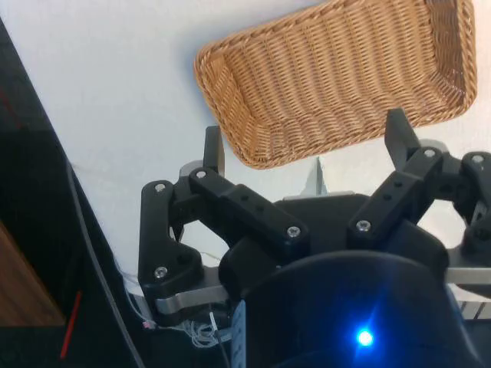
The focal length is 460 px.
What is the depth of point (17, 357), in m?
1.13
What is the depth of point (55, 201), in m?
1.48
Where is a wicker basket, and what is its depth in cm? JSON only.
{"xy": [299, 86], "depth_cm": 59.1}
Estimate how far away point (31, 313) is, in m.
1.07
